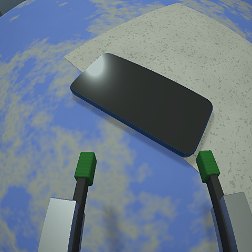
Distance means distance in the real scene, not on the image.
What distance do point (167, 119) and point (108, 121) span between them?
2.39 inches

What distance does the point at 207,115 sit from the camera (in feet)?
0.515

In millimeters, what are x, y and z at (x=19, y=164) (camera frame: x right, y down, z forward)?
(-120, 43, 150)

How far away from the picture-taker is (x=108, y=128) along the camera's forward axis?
0.541ft

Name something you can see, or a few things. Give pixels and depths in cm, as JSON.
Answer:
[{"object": "phone", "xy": [145, 102], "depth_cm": 16.6}]

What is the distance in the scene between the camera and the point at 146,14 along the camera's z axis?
265 millimetres

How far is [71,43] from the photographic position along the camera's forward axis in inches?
9.07

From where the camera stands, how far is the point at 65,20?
27.0 cm

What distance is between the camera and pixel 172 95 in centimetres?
16.9

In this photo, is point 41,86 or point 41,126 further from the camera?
point 41,86

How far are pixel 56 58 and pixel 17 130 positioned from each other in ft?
0.402

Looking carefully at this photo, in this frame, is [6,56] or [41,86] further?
[6,56]

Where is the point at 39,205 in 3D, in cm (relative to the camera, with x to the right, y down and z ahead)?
(-8.8, 7.9, 13.2)

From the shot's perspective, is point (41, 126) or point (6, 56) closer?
point (41, 126)

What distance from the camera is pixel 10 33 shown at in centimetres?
27.8

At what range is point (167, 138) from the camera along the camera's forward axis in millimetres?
148

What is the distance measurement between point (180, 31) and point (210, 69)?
0.313ft

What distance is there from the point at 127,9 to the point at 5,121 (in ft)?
1.001
